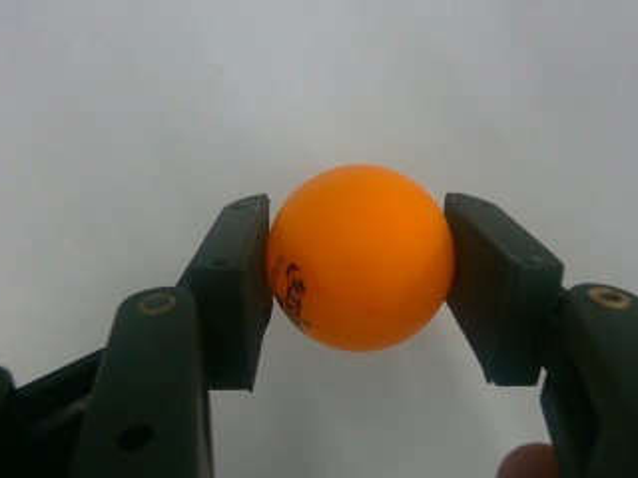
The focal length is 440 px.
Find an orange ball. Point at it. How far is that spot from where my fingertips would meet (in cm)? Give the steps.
Where the fingertips would meet: at (360, 264), depth ~ 11.2 cm
Orange ball: at (359, 243), depth ~ 7.9 cm
Forward = object depth - fingertip depth = 7.9 - 11.2 = -3.3 cm
Right of the fingertips ~ -0.3 cm
Down from the fingertips ~ -0.6 cm
Total distance = sqrt(forward**2 + right**2 + down**2) = sqrt((-3.3)**2 + (-0.3)**2 + (-0.6)**2) = 3.4 cm
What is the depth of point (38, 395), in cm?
6.3
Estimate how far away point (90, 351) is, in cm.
16.0
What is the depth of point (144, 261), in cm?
16.0
